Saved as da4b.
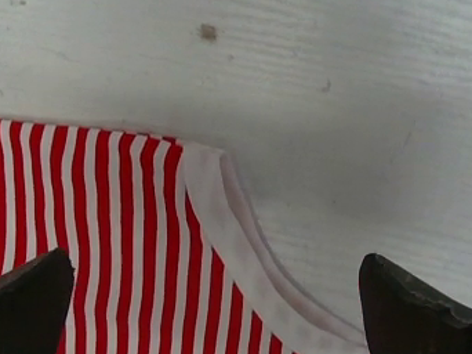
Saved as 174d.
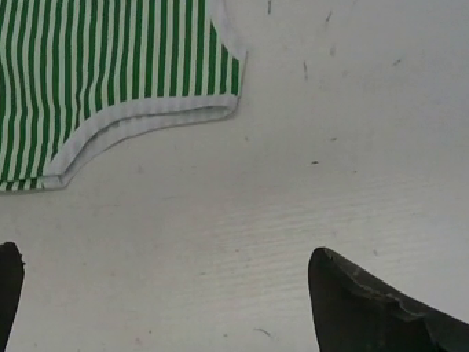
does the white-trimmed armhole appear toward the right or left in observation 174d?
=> left
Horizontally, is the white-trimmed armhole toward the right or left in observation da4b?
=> right
